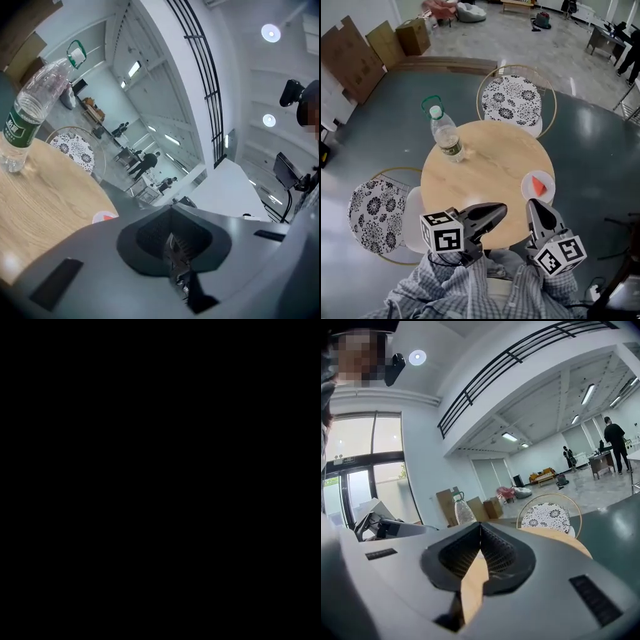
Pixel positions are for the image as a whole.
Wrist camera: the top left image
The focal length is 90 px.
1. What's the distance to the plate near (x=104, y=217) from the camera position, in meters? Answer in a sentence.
The camera sees the plate near (x=104, y=217) at a depth of 0.30 metres.
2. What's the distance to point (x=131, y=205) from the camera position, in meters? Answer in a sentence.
The camera sees point (x=131, y=205) at a depth of 1.75 metres.
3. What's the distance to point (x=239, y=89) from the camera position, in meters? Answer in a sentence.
The camera sees point (x=239, y=89) at a depth of 2.02 metres.
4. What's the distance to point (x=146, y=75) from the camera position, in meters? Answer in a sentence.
The camera sees point (x=146, y=75) at a depth of 2.43 metres.
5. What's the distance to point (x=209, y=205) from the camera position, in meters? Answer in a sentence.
The camera sees point (x=209, y=205) at a depth of 2.65 metres.
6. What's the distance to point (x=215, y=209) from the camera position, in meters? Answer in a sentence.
The camera sees point (x=215, y=209) at a depth of 2.50 metres.
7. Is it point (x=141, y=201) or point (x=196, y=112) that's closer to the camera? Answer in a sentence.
Between point (x=141, y=201) and point (x=196, y=112), the one that comes first in depth is point (x=196, y=112).
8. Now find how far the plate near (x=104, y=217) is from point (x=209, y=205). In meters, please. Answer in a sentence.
A straight line from point (x=209, y=205) to the plate near (x=104, y=217) would be 3.26 metres long.
